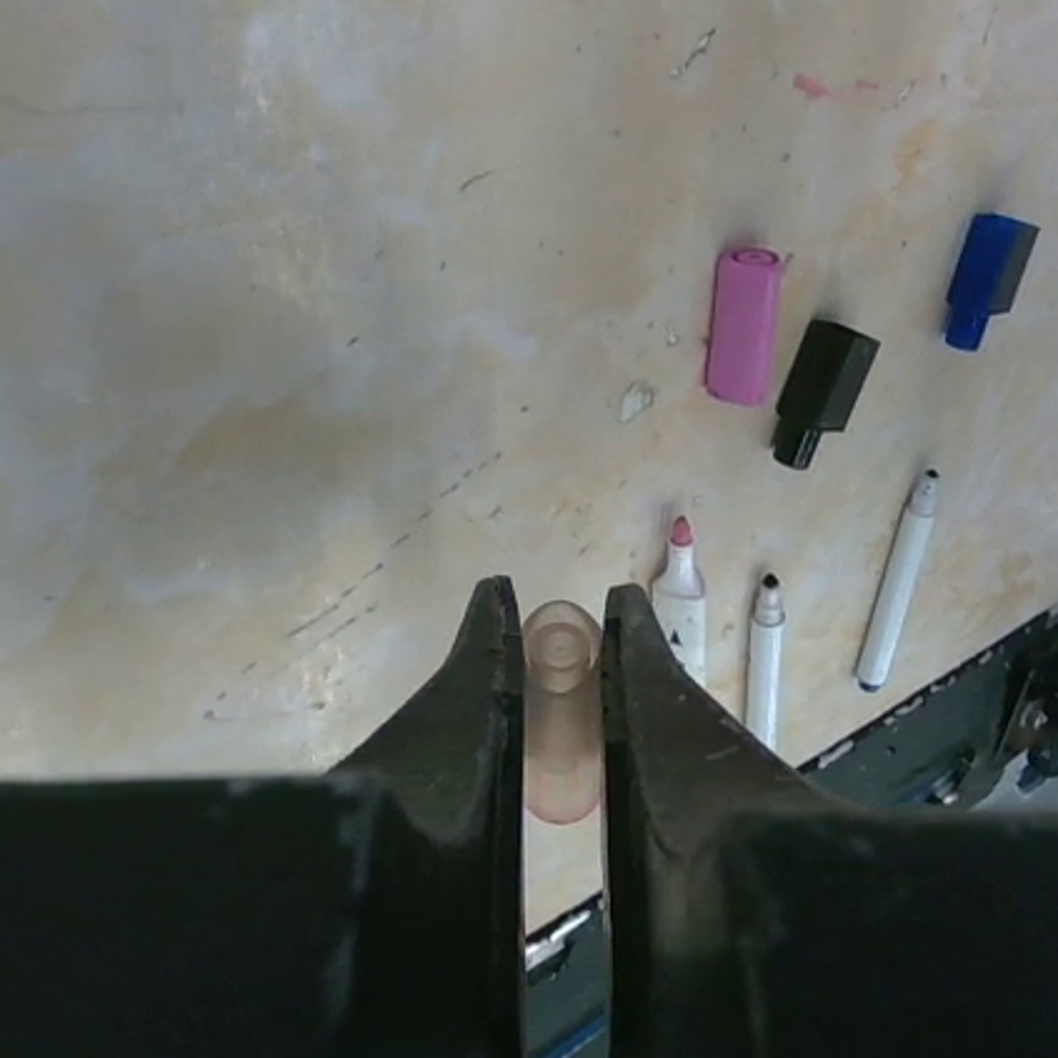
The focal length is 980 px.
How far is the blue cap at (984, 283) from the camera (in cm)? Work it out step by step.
Actual size ≈ 3.3 cm
Edges: (962, 348), (1007, 218)
Size in the image = √((1007 - 962)² + (348 - 218)²) = 138 px
Depth = focal length × actual size / size in the image = 980 × 3.3 / 138 = 23.4 cm
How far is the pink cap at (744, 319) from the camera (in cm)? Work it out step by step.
Actual size ≈ 3.1 cm
Edges: (735, 403), (752, 249)
Size in the image = √((752 - 735)² + (403 - 249)²) = 155 px
Depth = focal length × actual size / size in the image = 980 × 3.1 / 155 = 19.6 cm
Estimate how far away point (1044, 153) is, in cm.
24.5
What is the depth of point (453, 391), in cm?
16.5
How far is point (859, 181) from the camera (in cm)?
20.5
